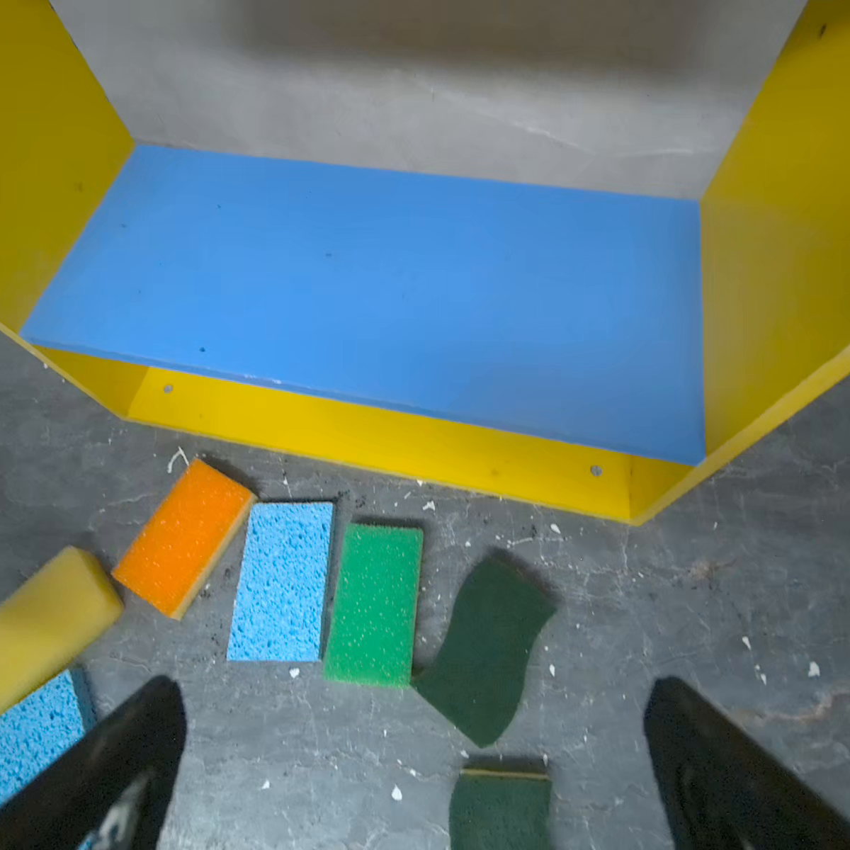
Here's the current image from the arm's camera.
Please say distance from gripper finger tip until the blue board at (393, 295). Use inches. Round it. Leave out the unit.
11
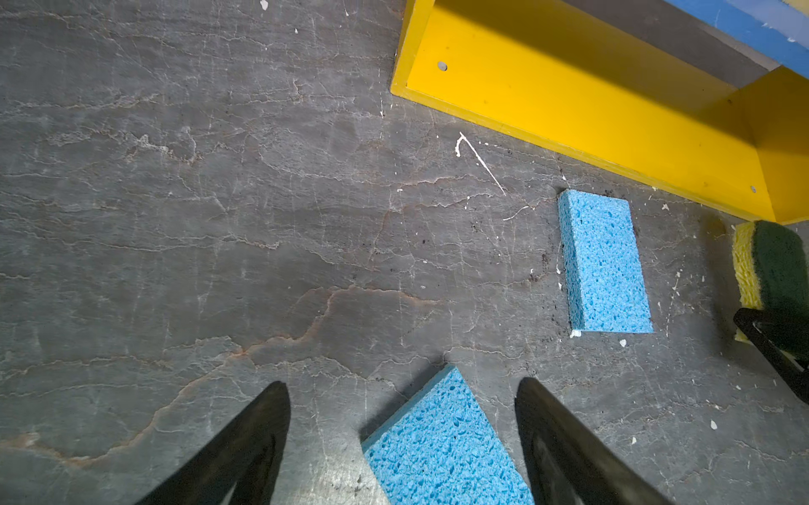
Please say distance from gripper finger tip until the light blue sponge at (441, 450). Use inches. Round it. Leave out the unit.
5
